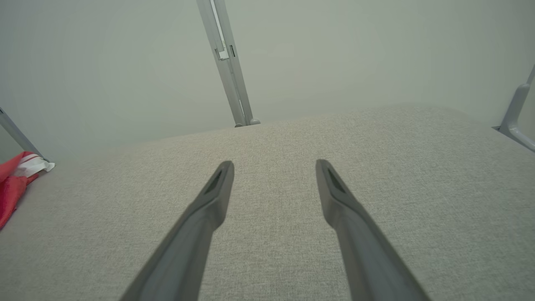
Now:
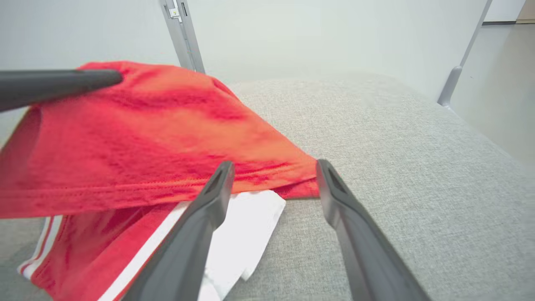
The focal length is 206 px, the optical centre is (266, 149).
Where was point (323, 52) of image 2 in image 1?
[369, 79]
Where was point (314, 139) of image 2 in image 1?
[377, 192]
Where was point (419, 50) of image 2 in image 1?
[478, 70]
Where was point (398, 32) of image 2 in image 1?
[452, 54]
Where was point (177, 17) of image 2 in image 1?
[226, 59]
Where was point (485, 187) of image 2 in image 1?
out of view
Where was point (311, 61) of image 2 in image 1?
[356, 89]
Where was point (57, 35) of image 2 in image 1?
[123, 78]
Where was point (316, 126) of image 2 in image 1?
[376, 176]
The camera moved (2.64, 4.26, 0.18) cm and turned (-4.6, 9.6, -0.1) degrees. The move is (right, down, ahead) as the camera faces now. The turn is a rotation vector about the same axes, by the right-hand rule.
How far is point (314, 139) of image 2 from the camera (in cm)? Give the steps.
Same point in image 1: (377, 192)
Lens distortion: small
Corrected for the turn = (377, 192) rotated by (4.6, -9.6, 0.1) degrees = (335, 173)
Disparity in y = 173 − 139 = 34 px
Pixels from centre = 173 − 149 = 24 px
Depth = (focal length × move down − pixels from centre × move ahead) / disparity = (206 × 4.26 − 24 × 0.18) / 34 = (877.56 − 4.32) / 34 = 873.24 / 34 = 25.7 cm
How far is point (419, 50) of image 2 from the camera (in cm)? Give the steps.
Same point in image 1: (478, 70)
Lens distortion: too large to triangulate
Depth by eye ≈ 68.6 cm
